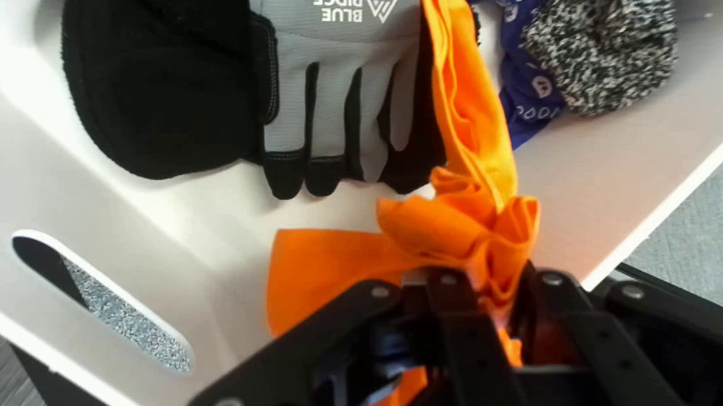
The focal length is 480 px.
1. What's the depth to the speckled knit?
28.1 centimetres
2. Is the surface at (9, 279) in front of the surface at (377, 253), as seen from the camera? (Y/N)
N
3. The grey glove at (331, 46): more than 16 centimetres from the lens or not? (Y/N)
Y
4. Could you check if the blue printed cloth is closer to the camera than 72 centimetres? (Y/N)
Y
